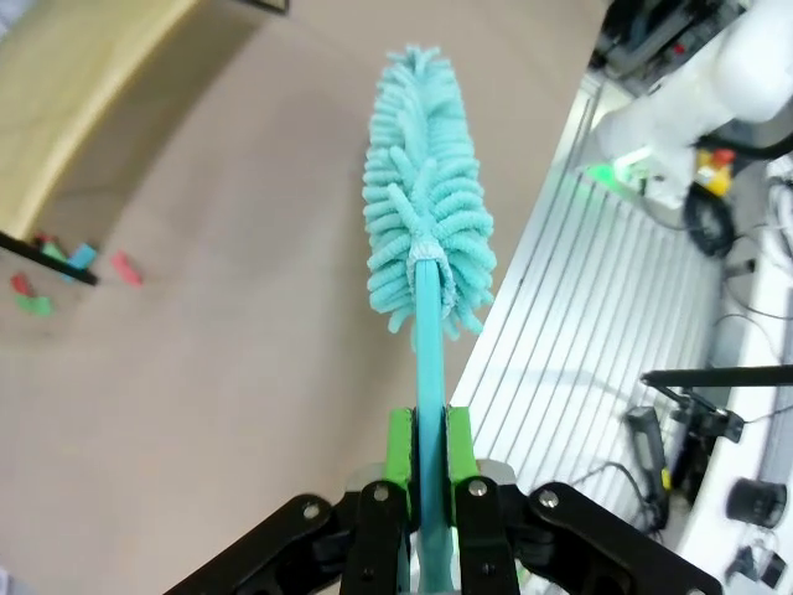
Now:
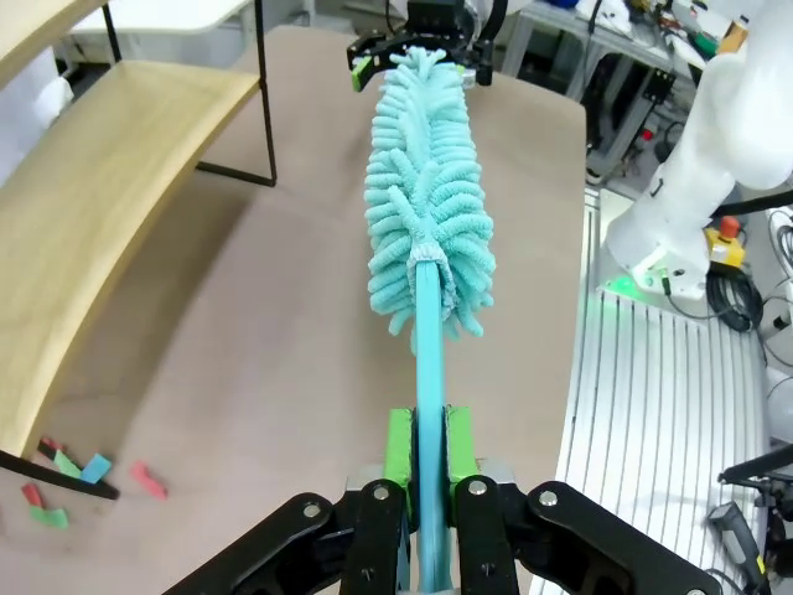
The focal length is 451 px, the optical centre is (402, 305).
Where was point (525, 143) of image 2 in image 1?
[536, 18]
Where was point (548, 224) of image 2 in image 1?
[536, 97]
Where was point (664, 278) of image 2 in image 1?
[643, 178]
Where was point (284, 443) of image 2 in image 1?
[251, 244]
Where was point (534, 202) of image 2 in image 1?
[529, 73]
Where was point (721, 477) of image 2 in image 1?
[647, 377]
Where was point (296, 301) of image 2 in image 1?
[284, 121]
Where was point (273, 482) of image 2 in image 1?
[235, 278]
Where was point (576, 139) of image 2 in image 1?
[589, 28]
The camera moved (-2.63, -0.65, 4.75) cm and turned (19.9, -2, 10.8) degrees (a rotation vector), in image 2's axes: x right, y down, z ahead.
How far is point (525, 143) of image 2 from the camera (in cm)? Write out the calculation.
Match in image 1: (536, 18)
Lens distortion: too large to triangulate
Estimated depth ~ 63.4 cm
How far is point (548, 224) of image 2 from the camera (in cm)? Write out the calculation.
Match in image 1: (536, 97)
Lens distortion: too large to triangulate
Estimated depth ~ 55.9 cm
